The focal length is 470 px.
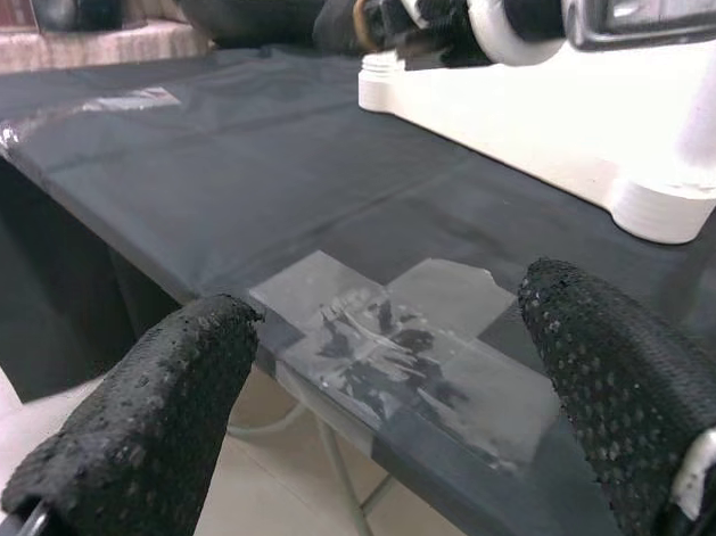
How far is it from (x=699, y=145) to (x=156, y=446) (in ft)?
1.01

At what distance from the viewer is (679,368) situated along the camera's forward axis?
0.06 metres

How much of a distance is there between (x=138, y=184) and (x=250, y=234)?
10.4cm

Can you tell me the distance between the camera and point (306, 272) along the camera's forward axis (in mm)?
235

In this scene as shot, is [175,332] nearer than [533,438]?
Yes

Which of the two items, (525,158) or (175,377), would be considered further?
(525,158)

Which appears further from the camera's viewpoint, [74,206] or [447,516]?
[74,206]

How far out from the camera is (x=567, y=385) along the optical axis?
82 mm

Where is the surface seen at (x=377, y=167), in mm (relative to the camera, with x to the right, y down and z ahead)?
(15, -77, 356)

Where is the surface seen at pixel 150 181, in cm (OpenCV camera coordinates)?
(-13.9, -5.8, 31.3)

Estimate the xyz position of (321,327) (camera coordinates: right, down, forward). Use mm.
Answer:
(-16, 25, 200)

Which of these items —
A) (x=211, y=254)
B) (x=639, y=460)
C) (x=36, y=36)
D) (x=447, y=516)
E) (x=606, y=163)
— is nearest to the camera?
(x=639, y=460)

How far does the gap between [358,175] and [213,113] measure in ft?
0.62

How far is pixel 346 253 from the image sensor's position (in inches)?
9.94

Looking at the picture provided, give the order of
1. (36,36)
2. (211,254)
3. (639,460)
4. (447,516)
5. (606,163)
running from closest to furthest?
(639,460), (447,516), (211,254), (606,163), (36,36)

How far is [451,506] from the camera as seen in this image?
144mm

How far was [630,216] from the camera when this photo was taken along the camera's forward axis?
0.29m

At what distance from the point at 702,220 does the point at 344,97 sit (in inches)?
14.75

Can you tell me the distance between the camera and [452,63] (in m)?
0.20

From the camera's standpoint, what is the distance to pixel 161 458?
0.06m

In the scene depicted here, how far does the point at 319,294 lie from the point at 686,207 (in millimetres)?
217

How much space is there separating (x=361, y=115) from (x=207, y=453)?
0.43 m

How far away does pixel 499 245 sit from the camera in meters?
0.27
